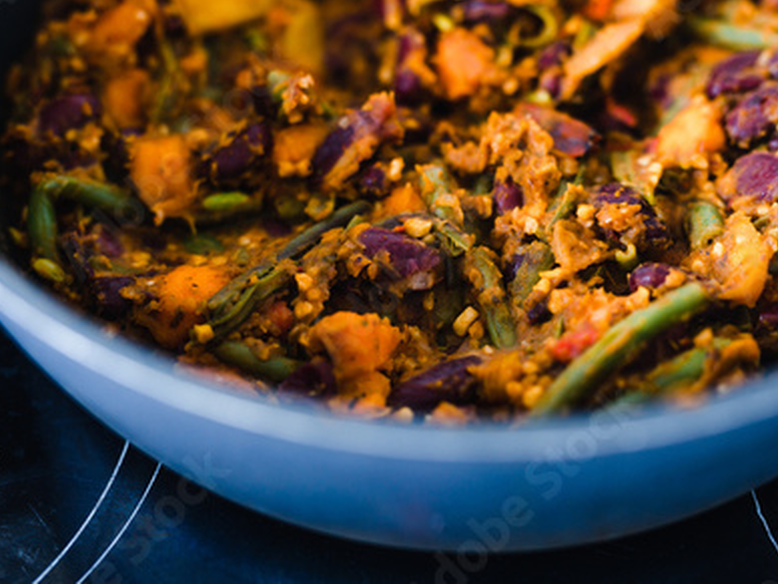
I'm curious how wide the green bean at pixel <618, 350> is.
9 mm
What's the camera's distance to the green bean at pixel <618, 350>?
333 mm
